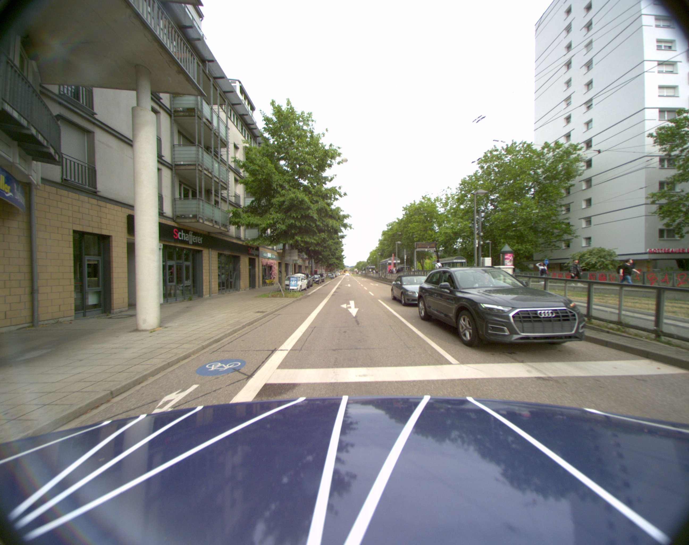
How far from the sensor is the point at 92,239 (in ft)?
29.1

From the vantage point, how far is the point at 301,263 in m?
46.6

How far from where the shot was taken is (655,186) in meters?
28.1

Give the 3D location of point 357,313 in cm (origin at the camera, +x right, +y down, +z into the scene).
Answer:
(52, 171, 1072)

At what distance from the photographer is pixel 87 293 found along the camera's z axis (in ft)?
28.6

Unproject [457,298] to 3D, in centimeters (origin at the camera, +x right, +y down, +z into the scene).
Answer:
(254, 52, 551)

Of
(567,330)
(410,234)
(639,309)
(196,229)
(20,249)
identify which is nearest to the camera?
(567,330)

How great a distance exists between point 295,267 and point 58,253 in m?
33.2

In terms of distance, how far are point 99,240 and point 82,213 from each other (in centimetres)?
125

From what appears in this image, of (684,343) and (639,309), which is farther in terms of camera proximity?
(639,309)

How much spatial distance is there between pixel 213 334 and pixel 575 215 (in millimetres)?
49785

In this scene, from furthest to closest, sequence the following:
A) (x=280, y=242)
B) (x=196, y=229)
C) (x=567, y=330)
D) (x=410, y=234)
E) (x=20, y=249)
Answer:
(x=410, y=234) → (x=280, y=242) → (x=196, y=229) → (x=20, y=249) → (x=567, y=330)

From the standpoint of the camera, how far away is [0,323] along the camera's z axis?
6256 millimetres

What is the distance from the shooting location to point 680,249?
2817 centimetres

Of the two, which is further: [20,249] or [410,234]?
[410,234]

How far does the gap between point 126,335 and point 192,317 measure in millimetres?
2696

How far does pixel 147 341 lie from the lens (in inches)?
233

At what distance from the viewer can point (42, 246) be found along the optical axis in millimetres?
7103

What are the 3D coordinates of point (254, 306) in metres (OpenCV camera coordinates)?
(-4.59, 1.58, 12.09)

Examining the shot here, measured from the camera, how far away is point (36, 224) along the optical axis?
7.00 m

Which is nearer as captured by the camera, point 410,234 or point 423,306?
point 423,306

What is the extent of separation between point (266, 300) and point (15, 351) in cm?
963

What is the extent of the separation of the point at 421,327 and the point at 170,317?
930 cm
